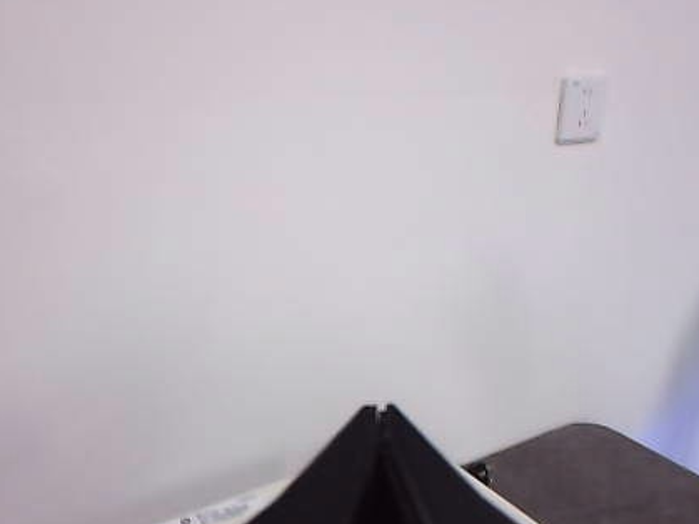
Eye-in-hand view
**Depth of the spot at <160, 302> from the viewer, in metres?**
~0.807 m

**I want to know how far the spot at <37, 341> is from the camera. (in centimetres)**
~74.8 cm

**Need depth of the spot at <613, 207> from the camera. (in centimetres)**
~118.0 cm

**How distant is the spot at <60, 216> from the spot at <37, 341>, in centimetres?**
~12.5 cm

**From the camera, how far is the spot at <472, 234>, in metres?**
~1.029 m

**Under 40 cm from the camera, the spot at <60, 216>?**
No

